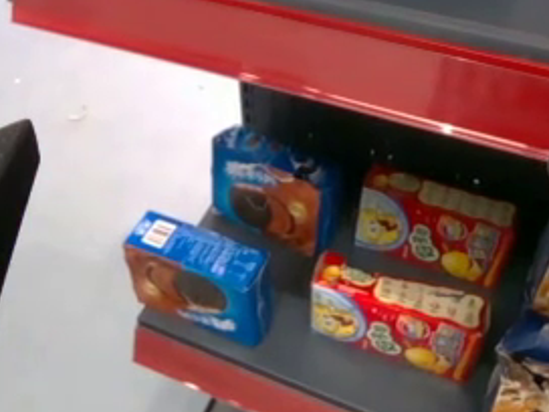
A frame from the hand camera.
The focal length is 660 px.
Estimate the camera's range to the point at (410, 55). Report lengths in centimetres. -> Depth: 29.6 centimetres.
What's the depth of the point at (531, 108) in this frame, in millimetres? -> The point at (531, 108) sits about 287 millimetres away.
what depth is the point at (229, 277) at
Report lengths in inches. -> Somewhere near 22.7 inches.
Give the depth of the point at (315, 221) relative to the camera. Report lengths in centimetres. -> Somewhere near 66.4 centimetres.
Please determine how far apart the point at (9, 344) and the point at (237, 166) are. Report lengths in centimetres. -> They're about 79.8 centimetres apart.
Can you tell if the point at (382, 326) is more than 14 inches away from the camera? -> yep
